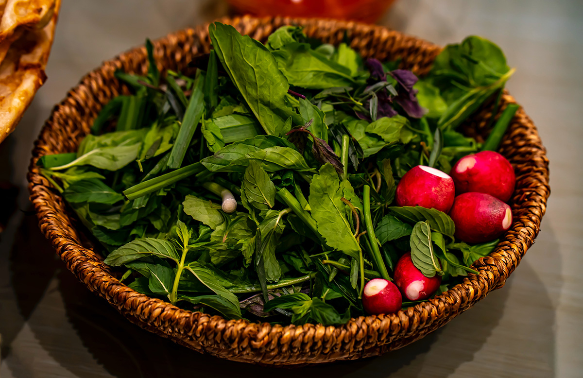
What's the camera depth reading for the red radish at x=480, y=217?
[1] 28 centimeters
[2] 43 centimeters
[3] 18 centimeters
[1] 28 centimeters
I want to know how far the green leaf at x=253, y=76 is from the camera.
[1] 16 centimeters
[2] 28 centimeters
[2] 28 centimeters
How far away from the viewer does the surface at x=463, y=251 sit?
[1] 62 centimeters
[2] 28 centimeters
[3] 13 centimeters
[2] 28 centimeters
